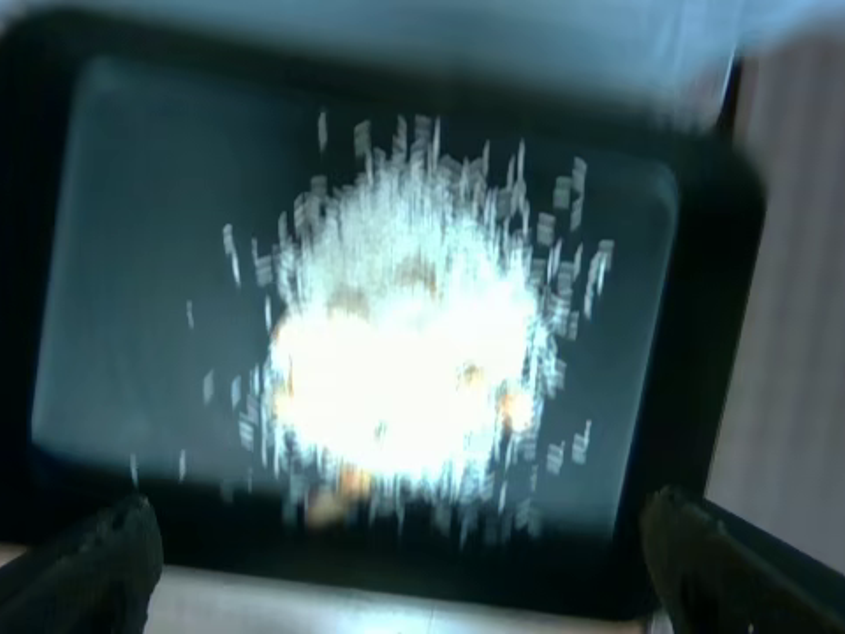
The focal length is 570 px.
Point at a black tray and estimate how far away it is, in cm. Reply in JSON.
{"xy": [148, 140], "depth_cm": 22.3}
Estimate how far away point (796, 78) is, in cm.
23.6
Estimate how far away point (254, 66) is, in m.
0.20
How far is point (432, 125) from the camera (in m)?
0.23
